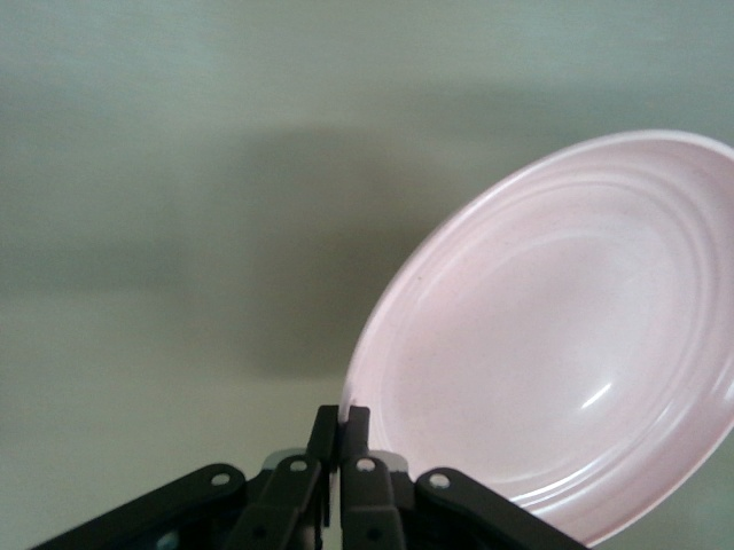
larger camera distance point column 617, row 395 or point column 46, row 249: point column 46, row 249
range to point column 593, row 197: 15.4 centimetres
sensor-to-point column 631, row 237 distance: 16.9 centimetres
distance camera to point column 401, row 144: 31.9 centimetres
distance camera to point column 404, row 228: 34.7 centimetres
point column 389, row 458 depth value: 13.5 centimetres
